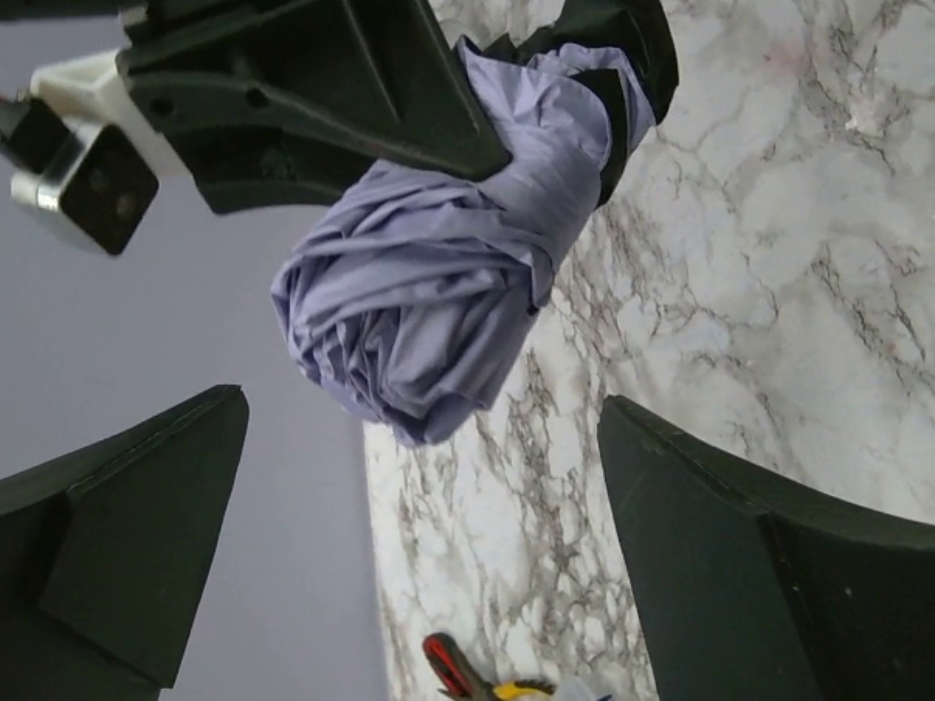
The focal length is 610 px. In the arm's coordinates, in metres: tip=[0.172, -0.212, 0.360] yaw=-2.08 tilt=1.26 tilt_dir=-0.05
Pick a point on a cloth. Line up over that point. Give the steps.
Cloth: pixel (410, 298)
Where the gripper would land: (912, 419)
Error right in the image ≈ -0.006 m
Error up in the image ≈ 0.030 m
Image right, in the arm's axes = (cos(yaw), sin(yaw)) = (cos(-2.08), sin(-2.08)) = (-0.487, -0.873)
Image up, in the arm's axes = (-sin(yaw), cos(yaw)) = (0.873, -0.487)
Move = error right × image right + error up × image up = -0.006 × (-0.487, -0.873) + 0.030 × (0.873, -0.487) = (0.029, -0.009) m
New position = tip + move = (0.172, -0.212) + (0.029, -0.009) = (0.201, -0.221) m
Length of the move = √(0.029² + (-0.009)²) = 0.030 m
Lined up before the move (within 0.02 m)? 0.030 ≥ 0.02, so no
